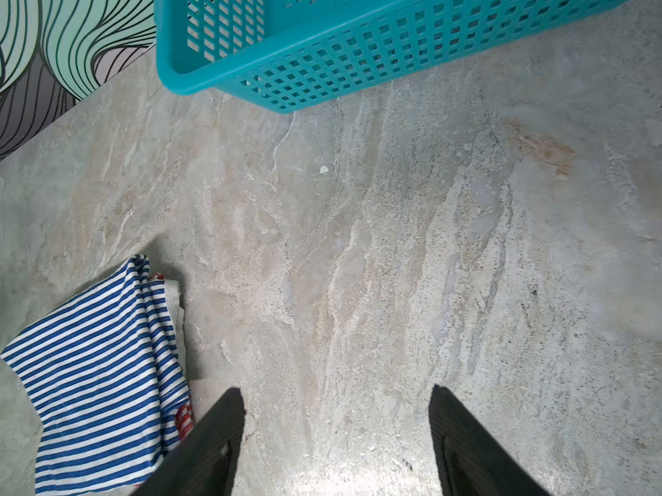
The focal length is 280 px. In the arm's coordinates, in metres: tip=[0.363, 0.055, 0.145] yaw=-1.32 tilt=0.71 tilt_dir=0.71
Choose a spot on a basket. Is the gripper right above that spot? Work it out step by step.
Basket: at (314, 82)
Spot straight below the gripper: (393, 338)
Gap right in the picture ~ -0.049 m
Gap up in the picture ~ 0.191 m
Picture right, in the arm's axes = (cos(yaw), sin(yaw)) = (cos(-1.32), sin(-1.32)) = (0.248, -0.969)
Picture up, in the arm's axes = (-sin(yaw), cos(yaw)) = (0.969, 0.248)
Move = gap right * picture right + gap up * picture up = -0.049 * (0.248, -0.969) + 0.191 * (0.969, 0.248) = (0.173, 0.095) m
Target = tip + move = (0.363, 0.055) + (0.173, 0.095) = (0.536, 0.150) m
Distance to move = sqrt(0.173**2 + 0.095**2) = 0.197 m
Lined up (within 0.02 m)? 0.197 >= 0.02, so no
